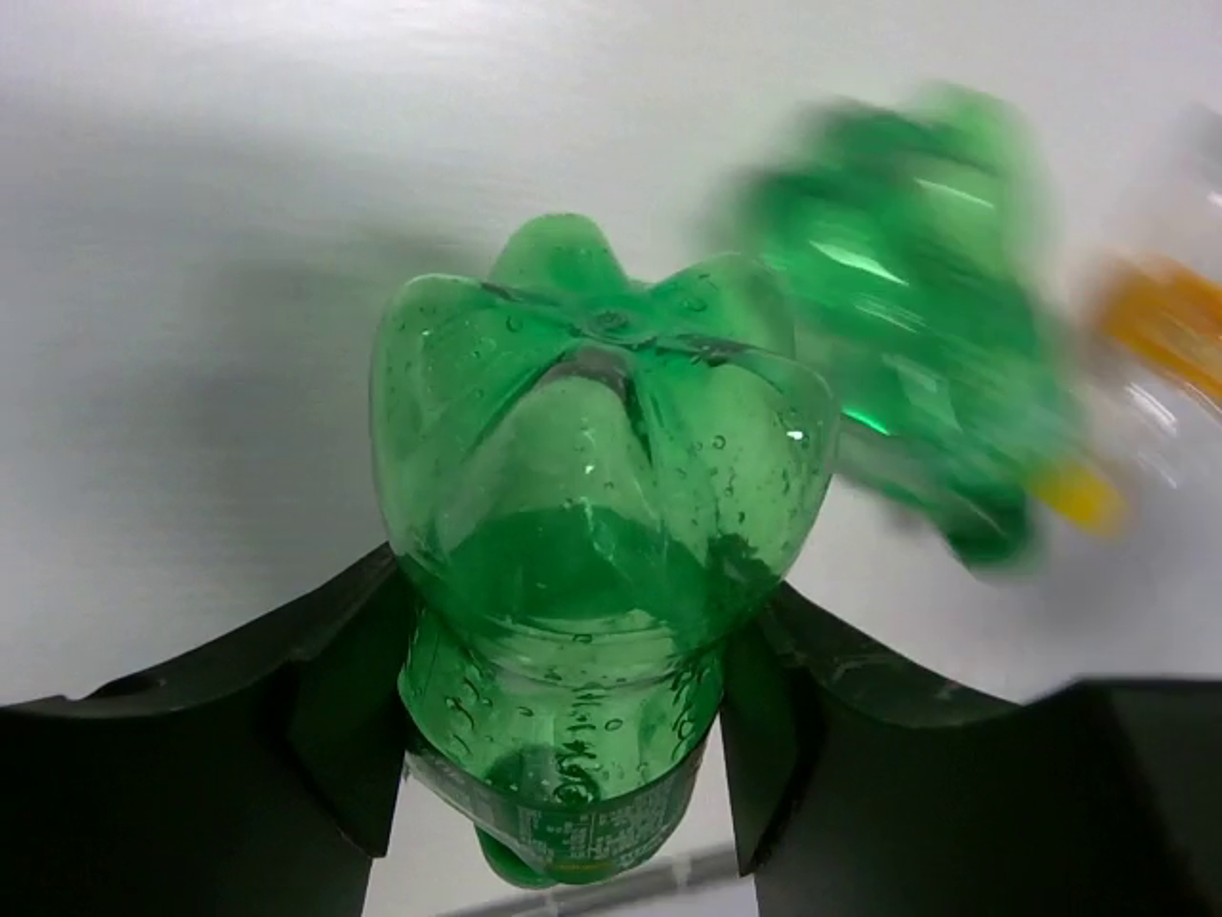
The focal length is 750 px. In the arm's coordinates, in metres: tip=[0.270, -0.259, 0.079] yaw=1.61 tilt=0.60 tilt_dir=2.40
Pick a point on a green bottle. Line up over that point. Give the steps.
Green bottle: pixel (898, 237)
Where the gripper would land: (569, 550)
Error right in the picture ≈ 0.087 m
Error up in the picture ≈ 0.052 m
Picture right, in the arm's axes = (cos(yaw), sin(yaw)) = (cos(1.61), sin(1.61)) = (-0.039, 0.999)
Picture up, in the arm's axes = (-sin(yaw), cos(yaw)) = (-0.999, -0.039)
Move = error right × picture right + error up × picture up = 0.087 × (-0.039, 0.999) + 0.052 × (-0.999, -0.039) = (-0.055, 0.085) m
Goal = tip + move = (0.270, -0.259) + (-0.055, 0.085) = (0.215, -0.174) m
Distance to move = √((-0.055)² + 0.085²) = 0.101 m
Already lined up (within 0.02 m)? 0.101 ≥ 0.02, so no
